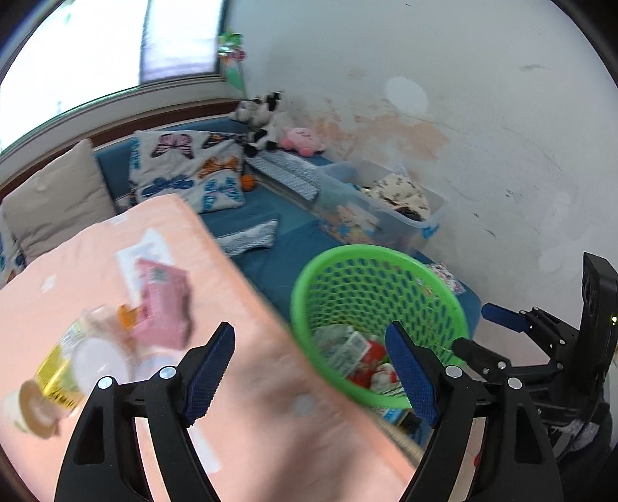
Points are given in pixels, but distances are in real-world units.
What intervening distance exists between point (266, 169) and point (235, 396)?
1091 mm

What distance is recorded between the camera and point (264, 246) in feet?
2.68

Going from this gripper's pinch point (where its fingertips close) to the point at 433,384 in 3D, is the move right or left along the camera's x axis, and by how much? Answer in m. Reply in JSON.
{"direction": "right", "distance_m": 0.044}

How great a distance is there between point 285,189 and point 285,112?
0.44 m

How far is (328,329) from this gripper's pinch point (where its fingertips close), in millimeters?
361

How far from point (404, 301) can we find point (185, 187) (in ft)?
3.23

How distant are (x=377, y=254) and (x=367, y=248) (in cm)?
2.3

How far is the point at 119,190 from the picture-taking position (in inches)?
32.73

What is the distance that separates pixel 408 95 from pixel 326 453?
3.342ft

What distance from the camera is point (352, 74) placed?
0.78m

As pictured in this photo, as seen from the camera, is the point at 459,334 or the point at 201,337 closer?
the point at 201,337

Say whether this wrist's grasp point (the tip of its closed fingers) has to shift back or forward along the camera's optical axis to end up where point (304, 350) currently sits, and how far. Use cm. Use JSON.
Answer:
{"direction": "forward", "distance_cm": 11.9}

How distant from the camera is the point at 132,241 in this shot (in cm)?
35.0

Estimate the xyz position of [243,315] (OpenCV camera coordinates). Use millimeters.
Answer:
(-78, 63, 276)

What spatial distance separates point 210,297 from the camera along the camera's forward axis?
0.949 feet

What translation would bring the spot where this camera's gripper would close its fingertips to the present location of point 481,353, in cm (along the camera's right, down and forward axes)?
(13.0, 3.3, 0.4)

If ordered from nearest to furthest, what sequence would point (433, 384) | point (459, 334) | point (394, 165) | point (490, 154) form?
point (433, 384) → point (459, 334) → point (490, 154) → point (394, 165)

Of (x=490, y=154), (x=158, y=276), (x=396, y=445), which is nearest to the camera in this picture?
(x=396, y=445)

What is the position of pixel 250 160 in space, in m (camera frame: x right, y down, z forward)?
(-0.308, -0.548, 1.164)

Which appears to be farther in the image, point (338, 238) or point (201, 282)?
point (338, 238)

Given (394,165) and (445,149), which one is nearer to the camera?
(445,149)

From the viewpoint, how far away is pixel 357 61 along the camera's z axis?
731 mm

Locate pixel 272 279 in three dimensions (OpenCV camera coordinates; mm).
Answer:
(-110, 52, 727)

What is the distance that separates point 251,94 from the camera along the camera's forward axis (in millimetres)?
1274

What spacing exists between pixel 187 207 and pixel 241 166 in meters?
0.81

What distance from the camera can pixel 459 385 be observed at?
0.06 metres

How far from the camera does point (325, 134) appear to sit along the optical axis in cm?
106.0
